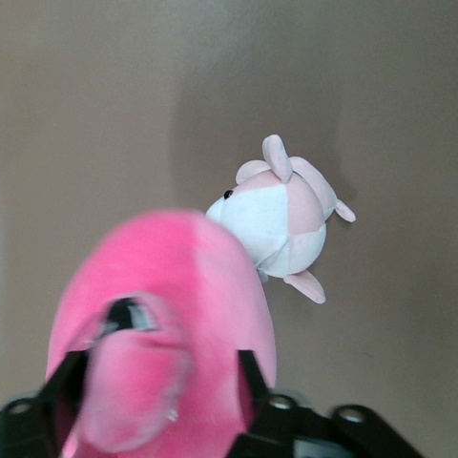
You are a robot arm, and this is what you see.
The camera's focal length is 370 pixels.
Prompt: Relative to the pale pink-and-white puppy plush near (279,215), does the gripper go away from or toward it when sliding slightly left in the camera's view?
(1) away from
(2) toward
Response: 1

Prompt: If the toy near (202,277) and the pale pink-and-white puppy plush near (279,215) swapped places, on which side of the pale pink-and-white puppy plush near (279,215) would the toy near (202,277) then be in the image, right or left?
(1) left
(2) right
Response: 2

